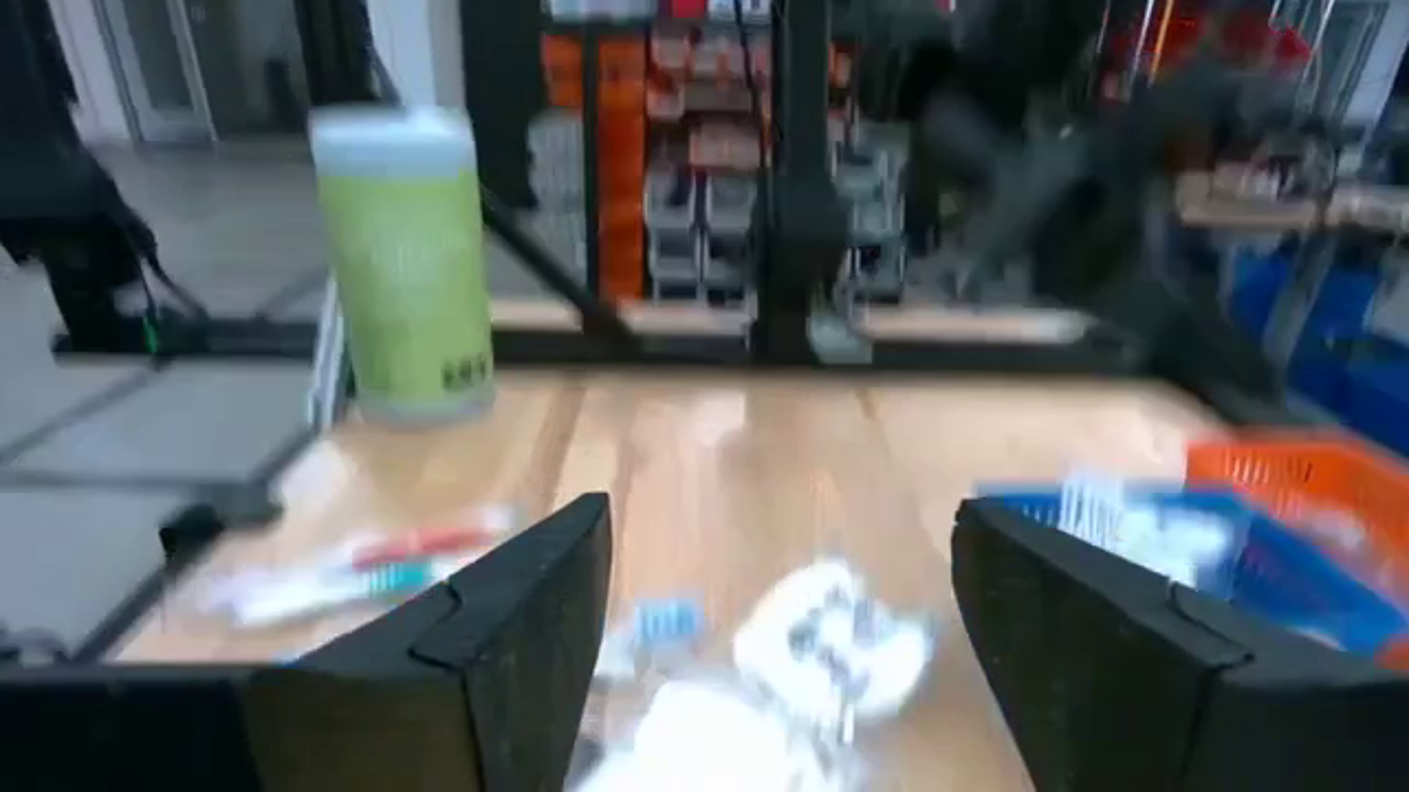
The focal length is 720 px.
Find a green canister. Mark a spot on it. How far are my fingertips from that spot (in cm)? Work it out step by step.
Where the fingertips would meet: pixel (777, 520), depth ≈ 10.9 cm
Green canister: pixel (392, 155), depth ≈ 45.9 cm
Forward = object depth − fingertip depth = 45.9 − 10.9 = 35.0 cm
Right of the fingertips ≈ -21.4 cm
Down from the fingertips ≈ -17.7 cm
Distance = √(forward² + right² + down²) = √(35.0² + (-21.4)² + (-17.7)²) = 44.7 cm
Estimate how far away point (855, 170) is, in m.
2.110
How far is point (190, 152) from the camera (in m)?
5.337
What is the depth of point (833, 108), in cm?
56.8
